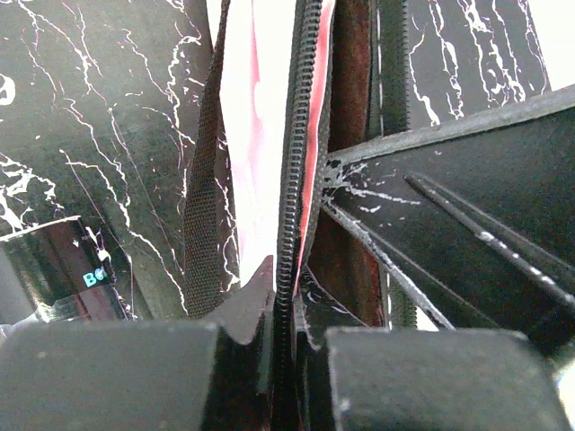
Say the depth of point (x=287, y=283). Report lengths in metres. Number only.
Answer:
0.091
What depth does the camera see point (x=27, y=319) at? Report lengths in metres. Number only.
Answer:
0.200
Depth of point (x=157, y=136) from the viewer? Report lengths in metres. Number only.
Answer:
0.284
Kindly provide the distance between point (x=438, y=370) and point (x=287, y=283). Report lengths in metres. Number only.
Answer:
0.062
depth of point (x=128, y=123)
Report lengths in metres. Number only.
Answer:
0.276
